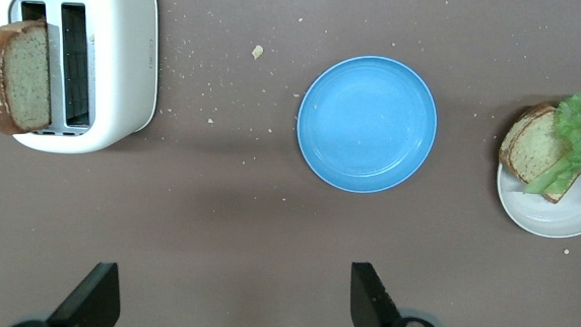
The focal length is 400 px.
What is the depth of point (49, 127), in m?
0.424
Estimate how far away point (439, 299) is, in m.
0.631
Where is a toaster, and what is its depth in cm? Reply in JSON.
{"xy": [97, 1], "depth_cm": 39.7}
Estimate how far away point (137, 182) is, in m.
0.600
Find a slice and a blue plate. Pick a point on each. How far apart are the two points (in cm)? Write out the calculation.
Slice: pixel (15, 77), depth ~ 35.6 cm
Blue plate: pixel (367, 113), depth ~ 57.2 cm
Difference across the image ~ 37.9 cm
Depth difference = 57.2 - 35.6 = 21.6 cm
Total distance = sqrt(difference across the image**2 + depth difference**2) = sqrt(37.9**2 + 21.6**2) = 43.6 cm
